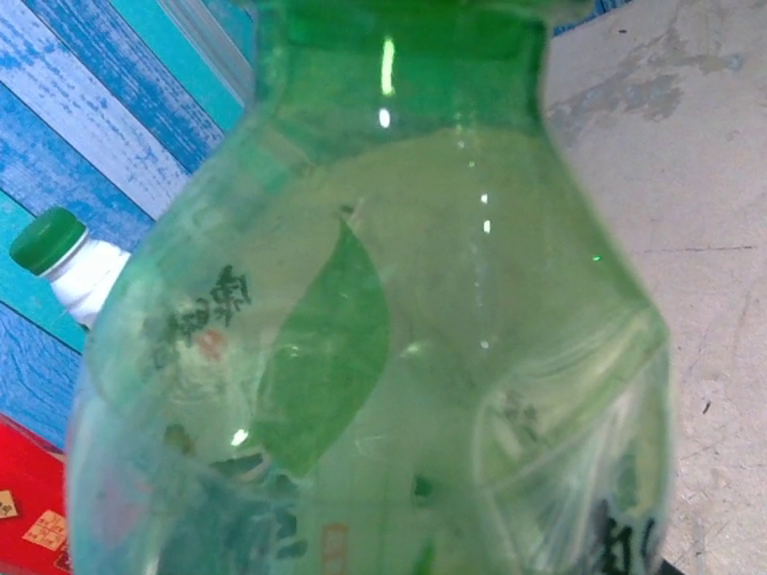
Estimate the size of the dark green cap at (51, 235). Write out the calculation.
Real size ≈ 4.0 cm
Opposite edges: (22, 265), (73, 214)
Apparent size = √((73 - 22)² + (265 - 214)²) = 72 px
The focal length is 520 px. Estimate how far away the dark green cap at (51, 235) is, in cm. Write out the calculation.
Depth = focal length × real size / apparent size = 520 × 4.0 / 72 = 28.9 cm
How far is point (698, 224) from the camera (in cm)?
28.9
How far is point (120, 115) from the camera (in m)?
0.642
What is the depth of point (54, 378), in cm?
54.3
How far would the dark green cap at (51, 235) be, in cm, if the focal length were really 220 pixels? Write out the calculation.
Depth = focal length × real size / apparent size = 220 × 4.0 / 72 = 12.2 cm
